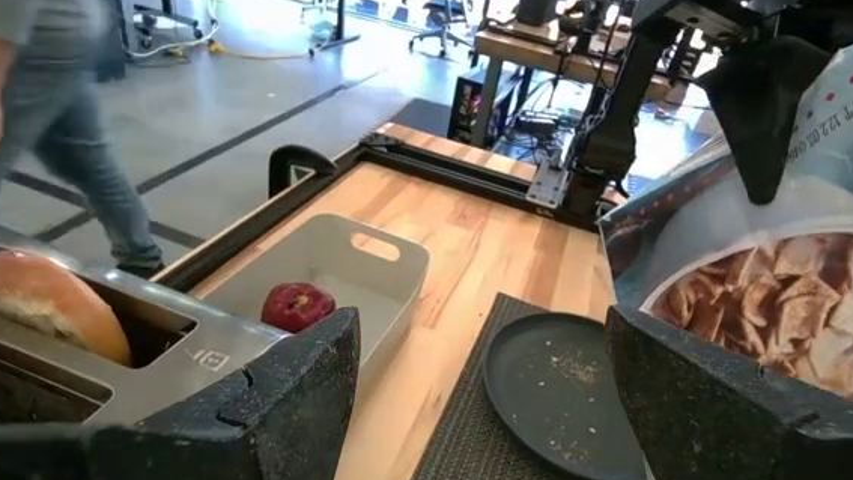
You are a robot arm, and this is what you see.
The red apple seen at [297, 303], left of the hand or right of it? left
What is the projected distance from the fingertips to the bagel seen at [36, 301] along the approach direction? around 8.9 cm
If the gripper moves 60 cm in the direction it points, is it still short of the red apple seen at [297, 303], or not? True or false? false
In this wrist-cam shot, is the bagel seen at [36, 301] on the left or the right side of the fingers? left
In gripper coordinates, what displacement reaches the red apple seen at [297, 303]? left 13.1 cm, then down 13.1 cm, then forward 27.0 cm
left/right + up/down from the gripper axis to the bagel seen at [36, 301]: left 18.4 cm, then down 3.9 cm
